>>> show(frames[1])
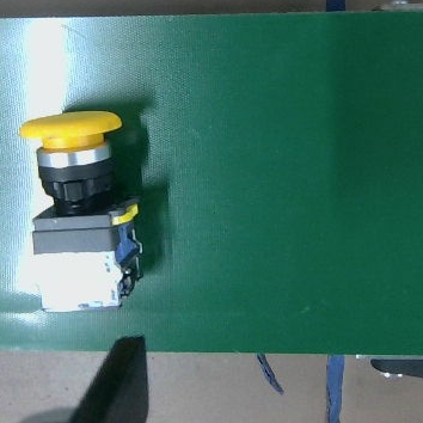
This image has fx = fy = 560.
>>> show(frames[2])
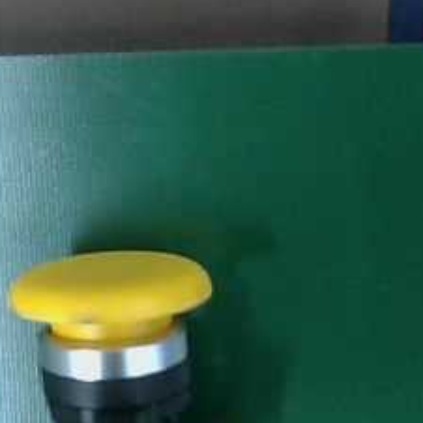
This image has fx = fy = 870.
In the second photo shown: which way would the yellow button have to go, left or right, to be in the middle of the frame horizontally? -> Right.
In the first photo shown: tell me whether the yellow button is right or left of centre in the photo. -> Left.
